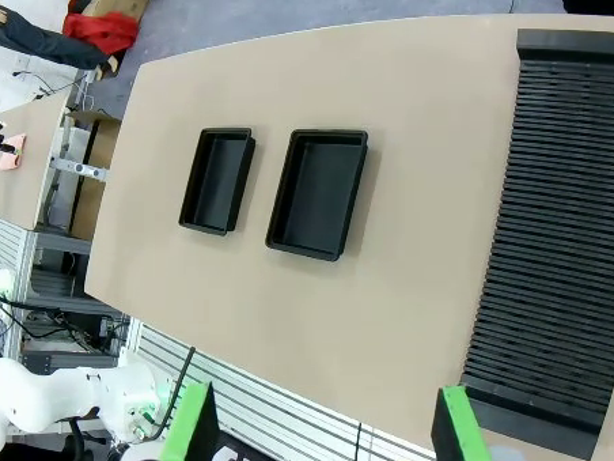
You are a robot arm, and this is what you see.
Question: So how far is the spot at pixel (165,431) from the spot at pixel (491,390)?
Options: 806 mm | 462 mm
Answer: 806 mm

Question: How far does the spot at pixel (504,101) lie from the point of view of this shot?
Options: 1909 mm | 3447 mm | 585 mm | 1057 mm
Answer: 585 mm

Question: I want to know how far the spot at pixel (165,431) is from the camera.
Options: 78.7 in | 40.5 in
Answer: 40.5 in

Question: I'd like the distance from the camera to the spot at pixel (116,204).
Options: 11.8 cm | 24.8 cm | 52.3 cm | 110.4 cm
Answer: 110.4 cm

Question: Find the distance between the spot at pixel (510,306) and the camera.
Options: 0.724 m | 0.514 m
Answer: 0.514 m

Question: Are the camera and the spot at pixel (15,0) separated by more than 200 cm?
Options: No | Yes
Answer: Yes

